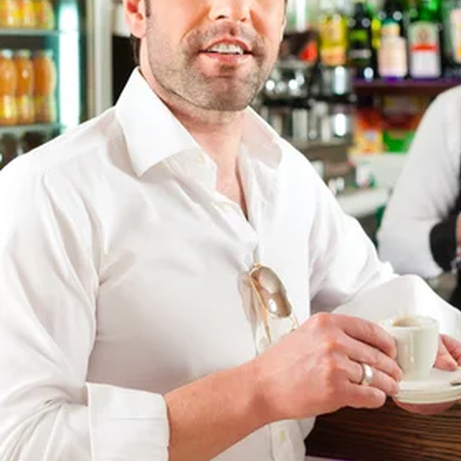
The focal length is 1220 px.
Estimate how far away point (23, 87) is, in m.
3.973
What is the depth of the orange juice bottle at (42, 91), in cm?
403.1
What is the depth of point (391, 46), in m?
5.094
